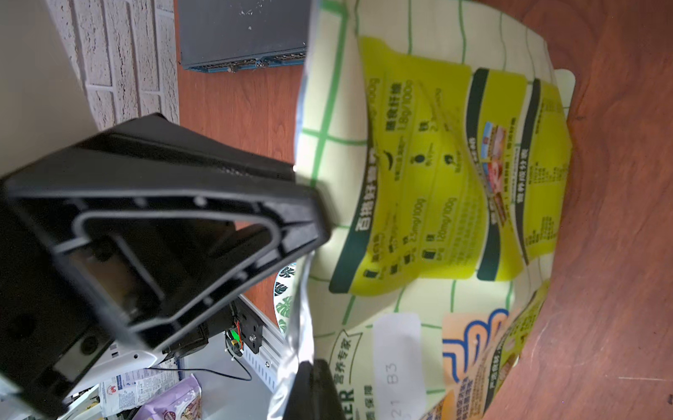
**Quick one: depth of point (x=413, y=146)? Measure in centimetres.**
9.9 centimetres

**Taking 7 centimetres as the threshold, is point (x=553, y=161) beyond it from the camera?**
Yes

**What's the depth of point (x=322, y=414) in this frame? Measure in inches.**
2.7 inches

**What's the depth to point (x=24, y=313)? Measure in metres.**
0.080 metres

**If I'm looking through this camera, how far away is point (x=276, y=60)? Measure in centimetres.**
33.6 centimetres

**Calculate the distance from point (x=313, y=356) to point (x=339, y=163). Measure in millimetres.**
58 millimetres

